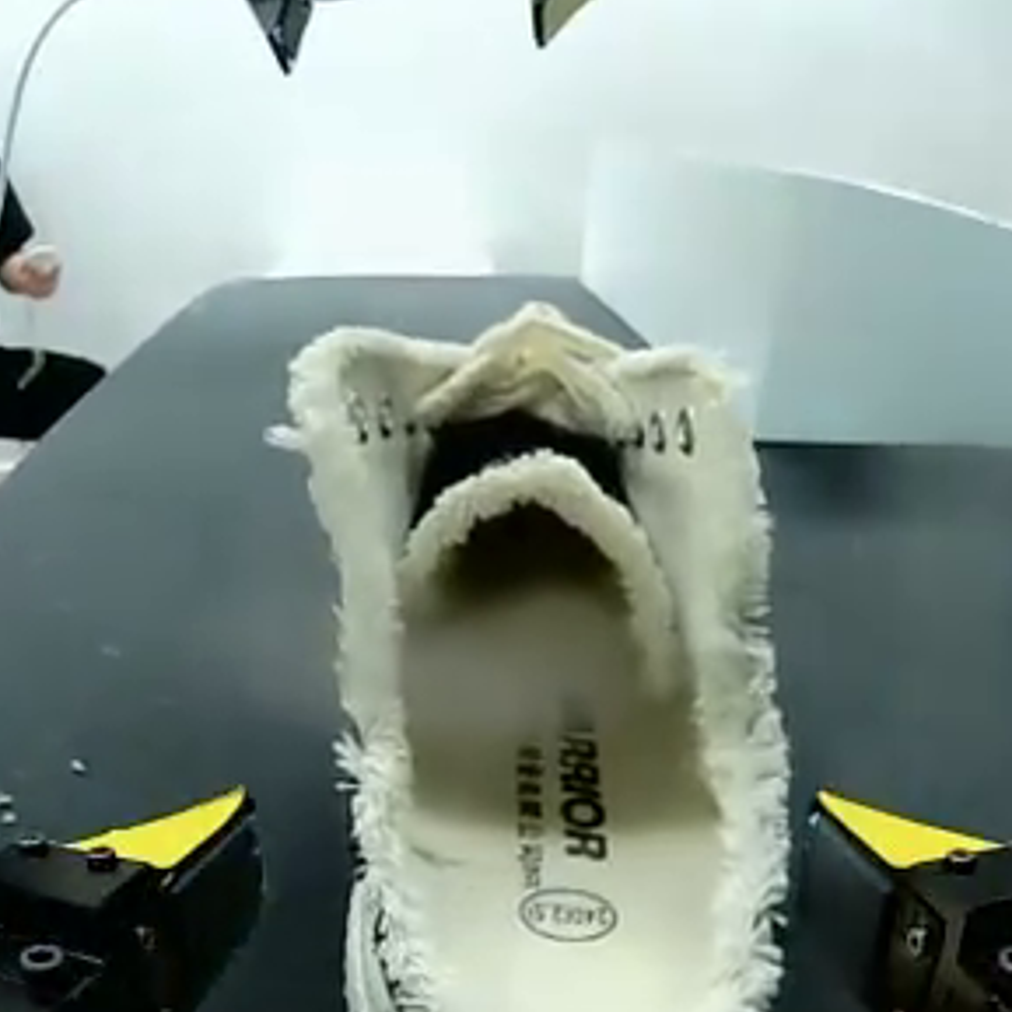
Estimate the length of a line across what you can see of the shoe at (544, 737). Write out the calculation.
Physical size ≈ 7.1 cm
Edge pixels: (345, 763), (775, 707)
Size in the image = sqrt((775 - 345)^2 + (763 - 707)^2) = 434 px
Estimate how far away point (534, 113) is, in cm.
134.1
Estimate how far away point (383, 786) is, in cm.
11.1
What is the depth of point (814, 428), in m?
0.373
